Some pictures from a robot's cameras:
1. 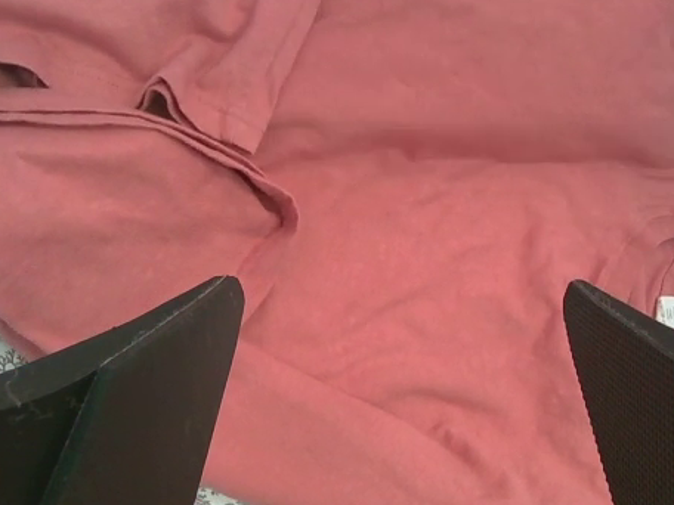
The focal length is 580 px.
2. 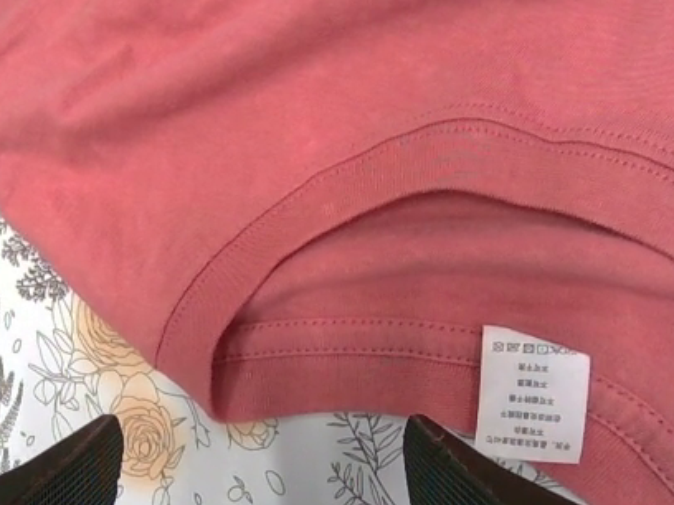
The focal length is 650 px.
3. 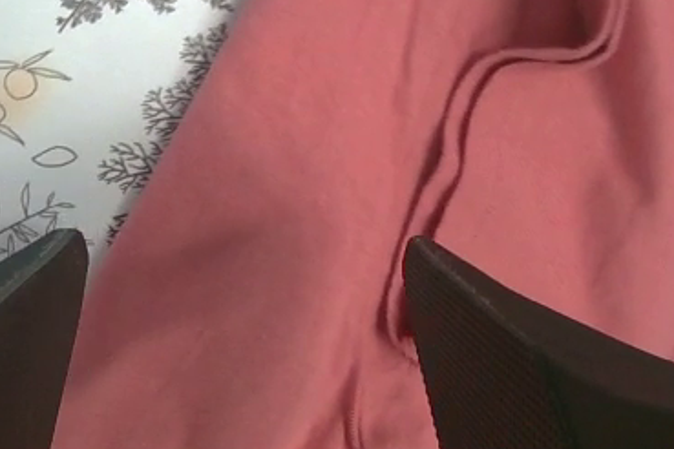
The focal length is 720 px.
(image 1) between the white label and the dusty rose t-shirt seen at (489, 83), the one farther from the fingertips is the white label.
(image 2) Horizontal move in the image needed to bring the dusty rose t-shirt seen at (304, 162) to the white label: right.
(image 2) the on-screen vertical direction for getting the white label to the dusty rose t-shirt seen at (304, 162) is up
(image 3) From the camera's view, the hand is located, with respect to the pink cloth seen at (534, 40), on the left.
